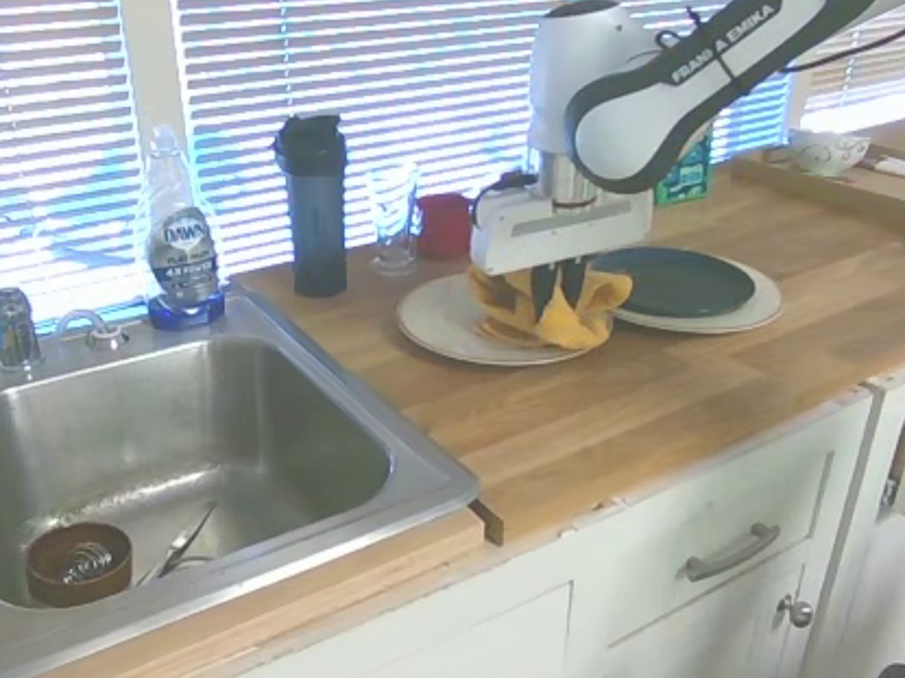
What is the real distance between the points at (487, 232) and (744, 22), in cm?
31.1
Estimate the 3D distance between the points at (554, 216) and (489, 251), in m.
0.078
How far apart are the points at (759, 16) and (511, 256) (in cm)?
33.6
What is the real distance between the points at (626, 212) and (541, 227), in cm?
10.1
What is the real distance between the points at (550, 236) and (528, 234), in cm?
2.7
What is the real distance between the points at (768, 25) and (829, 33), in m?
0.041
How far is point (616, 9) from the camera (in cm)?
77.2
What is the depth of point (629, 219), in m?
0.913
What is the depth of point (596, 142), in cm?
70.4
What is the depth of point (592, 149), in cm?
70.9
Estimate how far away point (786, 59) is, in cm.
62.2
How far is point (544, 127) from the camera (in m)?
0.828
